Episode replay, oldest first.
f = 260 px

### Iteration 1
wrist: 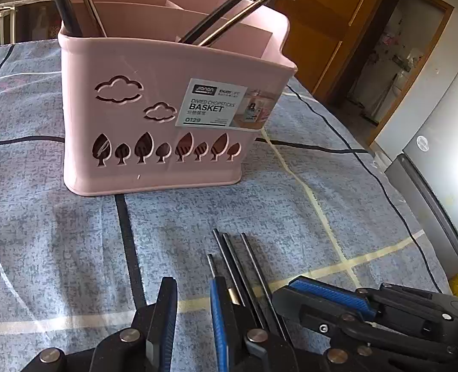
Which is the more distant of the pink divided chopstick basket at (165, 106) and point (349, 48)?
Point (349, 48) is further away.

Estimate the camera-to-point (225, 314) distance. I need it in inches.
The depth is 3.4 in.

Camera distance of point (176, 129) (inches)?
Estimated at 6.4 in.


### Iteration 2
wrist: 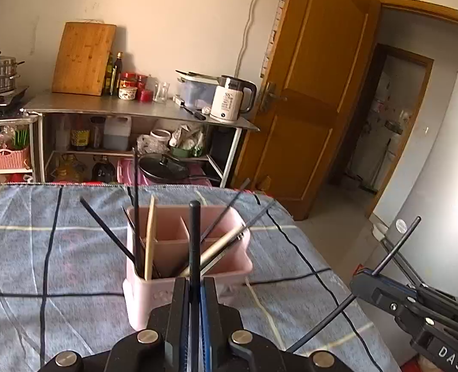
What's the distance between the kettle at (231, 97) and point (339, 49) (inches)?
That's roughly 34.5 in.

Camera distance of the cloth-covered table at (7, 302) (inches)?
It's 9.4 in away.

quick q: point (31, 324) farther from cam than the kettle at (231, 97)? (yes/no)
no

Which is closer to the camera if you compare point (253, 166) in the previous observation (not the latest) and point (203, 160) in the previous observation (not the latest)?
The closer one is point (203, 160) in the previous observation (not the latest).

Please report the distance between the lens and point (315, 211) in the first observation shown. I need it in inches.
I'd say 9.3 in.

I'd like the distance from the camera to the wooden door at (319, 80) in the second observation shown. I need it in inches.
The camera is 60.3 in from the wooden door at (319, 80) in the second observation shown.

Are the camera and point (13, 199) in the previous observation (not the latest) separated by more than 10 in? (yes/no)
no

